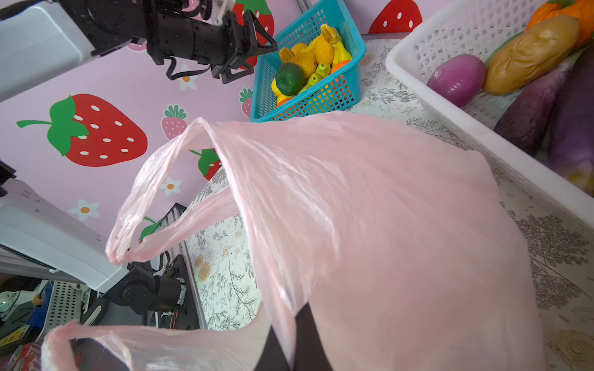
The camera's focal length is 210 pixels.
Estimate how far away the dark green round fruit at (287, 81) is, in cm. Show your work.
True size ≈ 6.7 cm
Edges: (280, 90), (299, 67)
Size in pixels = √((299 − 280)² + (90 − 67)²) = 30 px
Depth = focal length × true size / size in pixels = 210 × 6.7 / 30 = 46.9 cm
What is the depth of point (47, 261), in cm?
29.3
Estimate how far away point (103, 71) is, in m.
0.483
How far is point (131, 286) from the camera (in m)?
0.366
